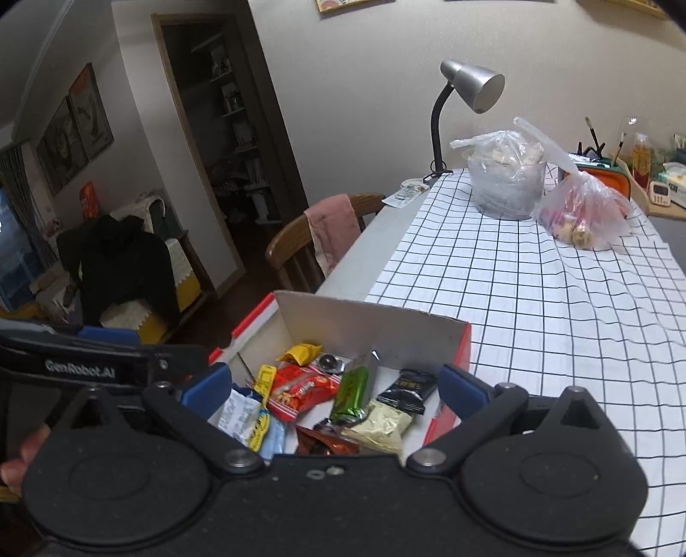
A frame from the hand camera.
Q: Need the closer of point (151,96) and point (353,192) to the camera.
A: Point (353,192).
Q: Find the depth of point (320,323).
A: 44.9 centimeters.
Q: please estimate depth for point (436,426)
A: 24.0 centimeters.
Q: Compute the norm of the vector from point (353,192) to point (151,96).
A: 151.7 centimeters.
Q: Give me the direct distance from point (454,34) to point (383,438).
A: 113.7 centimeters.
Q: Distance between point (436,426) and point (416,229) please
A: 57.2 centimeters.
Q: Taking point (383,438) as the closer one, how much farther is point (416,229)?
A: 43.5 centimeters.
Q: Estimate how far from the lens point (454,34) is.
A: 73.8 centimeters.
